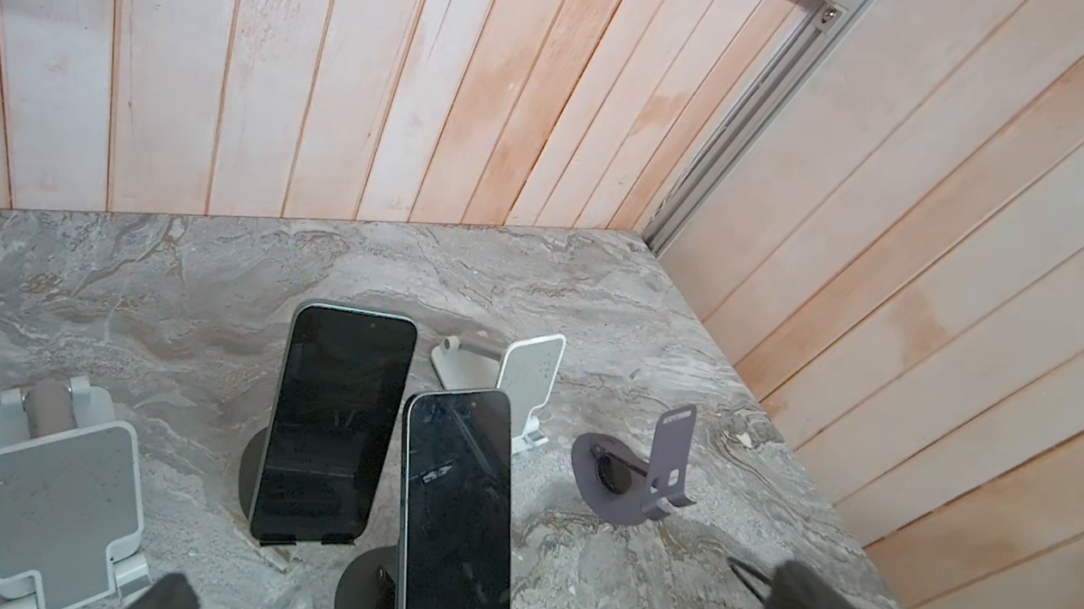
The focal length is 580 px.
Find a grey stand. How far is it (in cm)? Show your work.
Position in the image: (649, 487)
Opposite edges: (579, 488), (687, 457)
Size in pixels = sqrt((687 - 579)^2 + (488 - 457)^2) = 112 px
True size ≈ 9.6 cm
Distance = focal length * true size / size in pixels = 580 * 9.6 / 112 = 49.7 cm
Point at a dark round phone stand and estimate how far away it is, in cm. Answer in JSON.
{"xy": [363, 602], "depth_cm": 37.3}
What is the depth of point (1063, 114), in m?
0.54
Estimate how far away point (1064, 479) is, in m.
0.55
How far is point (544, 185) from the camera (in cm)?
72.1
